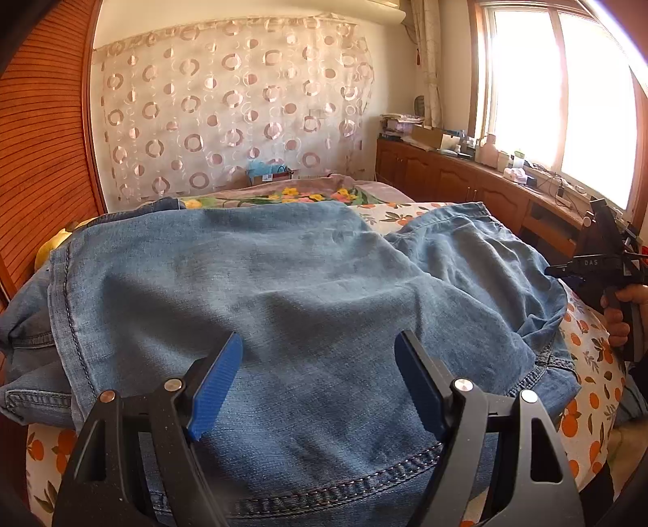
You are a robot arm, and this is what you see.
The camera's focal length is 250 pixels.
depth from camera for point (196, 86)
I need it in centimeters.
around 126.7 centimeters
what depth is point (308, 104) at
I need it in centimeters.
around 163.6 centimeters
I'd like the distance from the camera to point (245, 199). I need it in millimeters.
around 1127 millimeters
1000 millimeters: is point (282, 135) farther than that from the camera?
yep
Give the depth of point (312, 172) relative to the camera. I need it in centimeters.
around 196.2 centimeters
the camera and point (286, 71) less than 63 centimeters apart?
nope
